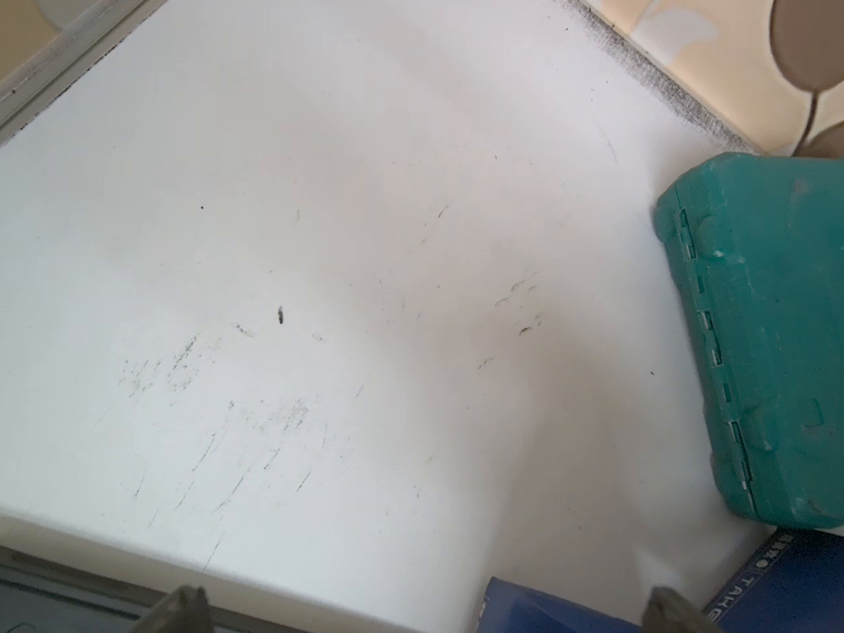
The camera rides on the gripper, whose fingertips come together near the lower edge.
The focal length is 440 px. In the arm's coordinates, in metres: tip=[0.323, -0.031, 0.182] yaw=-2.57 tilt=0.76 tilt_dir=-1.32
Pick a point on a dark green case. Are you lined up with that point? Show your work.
Dark green case: at (843, 436)
Going straight down, the gripper lands at: (341, 526)
Gap right in the picture ≈ 0.310 m
Gap up in the picture ≈ 0.049 m
Picture right, in the arm's axes = (cos(yaw), sin(yaw)) = (cos(-2.57), sin(-2.57)) = (-0.841, -0.541)
Picture up, in the arm's axes = (-sin(yaw), cos(yaw)) = (0.541, -0.841)
Move = gap right · picture right + gap up · picture up = 0.310 · (-0.841, -0.541) + 0.049 · (0.541, -0.841) = (-0.234, -0.209) m
Target = tip + move = (0.323, -0.031) + (-0.234, -0.209) = (0.089, -0.240) m
Length of the move = √((-0.234)² + (-0.209)²) = 0.314 m
Lined up (within 0.02 m)? 0.314 ≥ 0.02, so no
